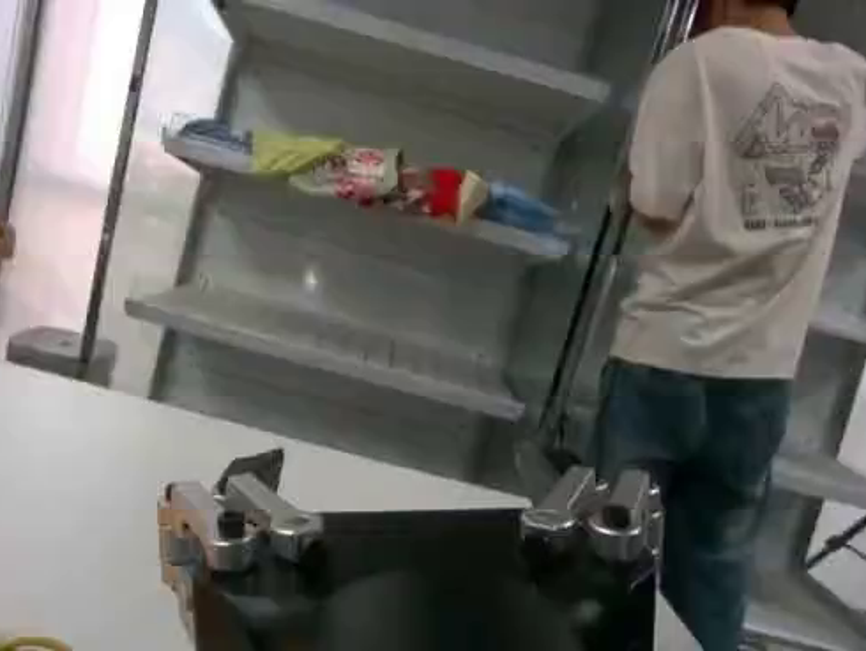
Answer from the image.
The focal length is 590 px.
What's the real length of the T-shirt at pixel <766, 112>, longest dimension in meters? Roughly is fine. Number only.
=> 0.58
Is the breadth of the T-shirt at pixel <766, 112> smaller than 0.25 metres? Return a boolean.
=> false
